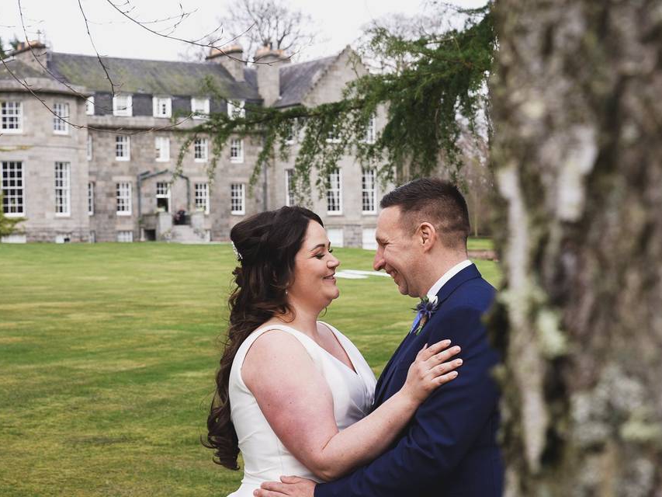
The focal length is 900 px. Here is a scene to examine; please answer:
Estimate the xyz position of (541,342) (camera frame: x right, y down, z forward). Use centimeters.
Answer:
(25, 11, 108)

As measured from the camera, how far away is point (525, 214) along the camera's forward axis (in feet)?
3.61

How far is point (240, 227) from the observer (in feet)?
11.7

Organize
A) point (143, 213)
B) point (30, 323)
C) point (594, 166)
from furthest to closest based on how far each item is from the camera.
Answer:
point (143, 213), point (30, 323), point (594, 166)

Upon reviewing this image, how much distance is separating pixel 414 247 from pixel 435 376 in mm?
701

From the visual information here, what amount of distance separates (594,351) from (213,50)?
175 feet

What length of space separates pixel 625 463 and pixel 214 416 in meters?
2.83

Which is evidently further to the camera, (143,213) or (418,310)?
(143,213)

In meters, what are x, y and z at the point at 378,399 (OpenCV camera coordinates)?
(0.18, 0.57, 3.42)

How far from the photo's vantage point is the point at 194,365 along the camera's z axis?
11713 millimetres

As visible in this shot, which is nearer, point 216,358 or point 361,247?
point 216,358

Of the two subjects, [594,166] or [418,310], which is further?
[418,310]

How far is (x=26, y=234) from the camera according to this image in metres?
43.1

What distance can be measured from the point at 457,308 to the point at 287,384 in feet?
2.12

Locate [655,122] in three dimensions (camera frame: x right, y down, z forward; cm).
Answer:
(35, -14, 98)

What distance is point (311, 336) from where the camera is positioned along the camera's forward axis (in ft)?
11.7

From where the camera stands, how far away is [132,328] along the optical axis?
1546 centimetres

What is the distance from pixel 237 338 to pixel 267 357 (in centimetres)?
30

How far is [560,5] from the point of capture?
1059 millimetres

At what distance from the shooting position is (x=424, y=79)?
7.96 metres

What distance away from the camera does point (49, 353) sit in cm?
1268

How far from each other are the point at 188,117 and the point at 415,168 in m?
2.69

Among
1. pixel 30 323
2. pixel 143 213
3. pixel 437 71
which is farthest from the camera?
pixel 143 213
